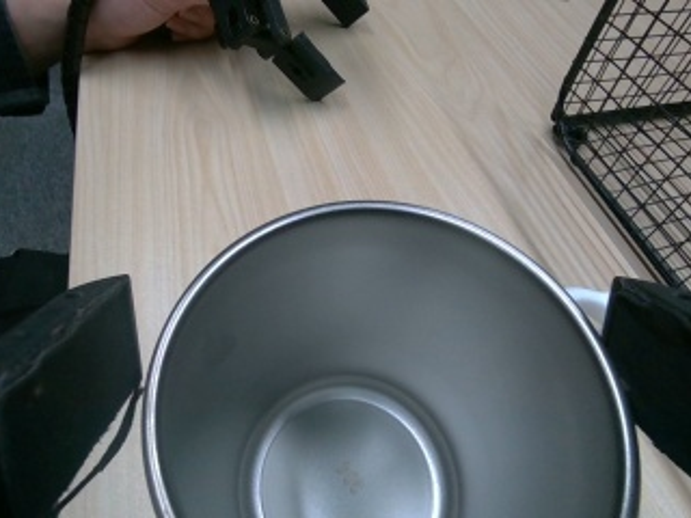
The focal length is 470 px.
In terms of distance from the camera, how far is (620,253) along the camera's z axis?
0.789 ft

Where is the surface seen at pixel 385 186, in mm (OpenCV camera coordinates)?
(21, -40, 258)

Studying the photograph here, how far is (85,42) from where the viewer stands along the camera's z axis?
0.303 meters

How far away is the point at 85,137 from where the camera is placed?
0.870ft

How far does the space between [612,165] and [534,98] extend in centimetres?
7.0

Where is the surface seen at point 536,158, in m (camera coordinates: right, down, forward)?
(0.111, -0.059, 0.279)

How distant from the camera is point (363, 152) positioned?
0.274m

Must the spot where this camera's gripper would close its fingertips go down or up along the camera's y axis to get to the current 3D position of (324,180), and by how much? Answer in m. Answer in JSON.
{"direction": "up", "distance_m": 0.052}

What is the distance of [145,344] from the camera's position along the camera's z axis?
19.4 cm

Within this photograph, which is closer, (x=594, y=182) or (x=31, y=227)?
(x=594, y=182)

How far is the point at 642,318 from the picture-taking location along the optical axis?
0.255 ft

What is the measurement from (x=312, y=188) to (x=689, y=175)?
8.19 inches

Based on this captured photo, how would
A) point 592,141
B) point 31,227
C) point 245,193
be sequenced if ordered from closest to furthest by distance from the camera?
point 245,193 → point 592,141 → point 31,227

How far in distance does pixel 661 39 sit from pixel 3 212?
1.242 meters

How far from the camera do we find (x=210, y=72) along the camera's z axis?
0.309 meters

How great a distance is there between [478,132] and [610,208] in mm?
85

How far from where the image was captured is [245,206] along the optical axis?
0.242 metres

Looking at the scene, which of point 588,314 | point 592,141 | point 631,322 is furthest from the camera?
point 592,141

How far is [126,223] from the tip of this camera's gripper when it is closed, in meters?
0.166

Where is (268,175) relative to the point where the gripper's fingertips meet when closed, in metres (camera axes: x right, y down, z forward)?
(-0.046, -0.054, 0.144)

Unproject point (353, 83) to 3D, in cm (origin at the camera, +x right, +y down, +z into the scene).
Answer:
(0.5, -11.7, 31.3)

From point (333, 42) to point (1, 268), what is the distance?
10.42 inches

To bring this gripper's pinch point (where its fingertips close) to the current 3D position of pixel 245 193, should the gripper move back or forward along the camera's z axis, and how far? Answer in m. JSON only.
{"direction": "forward", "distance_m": 0.135}

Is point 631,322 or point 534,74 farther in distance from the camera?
point 534,74

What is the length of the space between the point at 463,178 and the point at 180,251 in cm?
15.8

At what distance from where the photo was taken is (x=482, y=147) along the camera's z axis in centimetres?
28.3

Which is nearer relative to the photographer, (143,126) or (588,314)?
(588,314)
